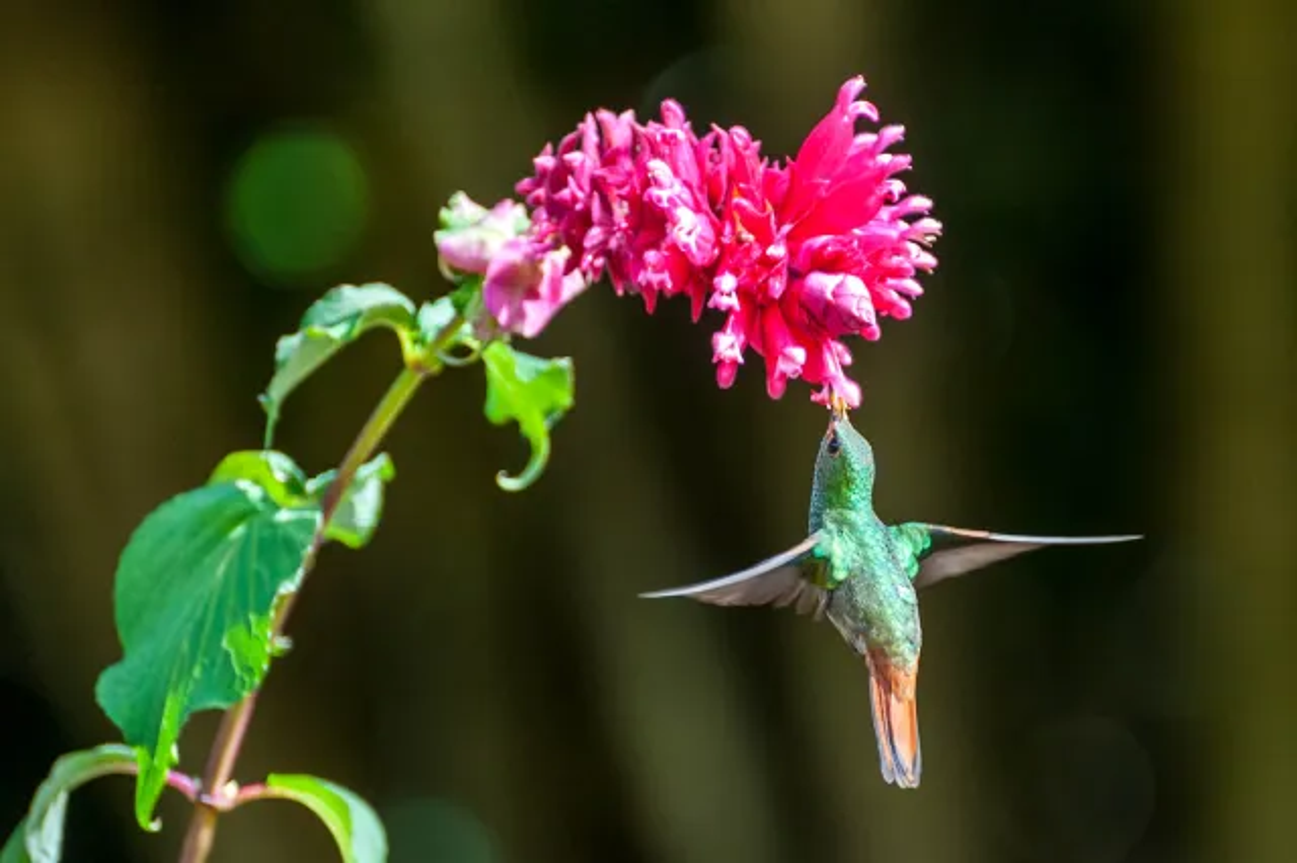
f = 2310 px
The length of the flower cluster is what, in mm? Answer in a sentence.
Answer: Based on the photo, the length of the flower cluster is estimated at 105 mm.
In the real world, how wide is the green hummingbird at 868,584, in mm? Answer in a sentence.
Answer: A grasp on the green hummingbird at 868,584 requires a jaw opening of about 112 mm.
Verify: width of the flower cluster > 20 mm?
Answer: Yes
If I'm looking through this camera, how far away is the flower cluster, in mm? Answer in a sentence.
Answer: The depth at the flower cluster is 490 mm.
